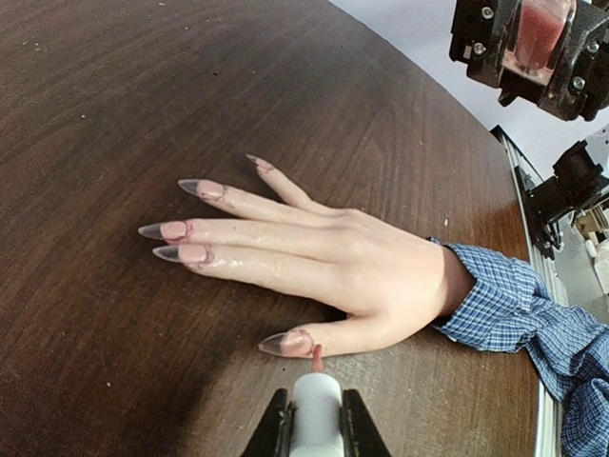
How far back from the lens is the surface at (336,373)? Round it. Reply in plain English.
=> From the lens, the surface at (336,373) is about 16 centimeters away.
Depth of the surface at (358,427) from the viewer? Round it. Reply in plain English.
=> In camera coordinates, the surface at (358,427) has a depth of 7 centimeters.
Which is further off, the surface at (326,11) or the surface at (127,274)? Reply in plain English.
=> In terms of distance to the camera, between the surface at (326,11) and the surface at (127,274) the larger belongs to the surface at (326,11).
How far from the camera would you say the surface at (162,115) is? Round it. Reply in plain English.
=> The surface at (162,115) is at a depth of 18 centimeters.
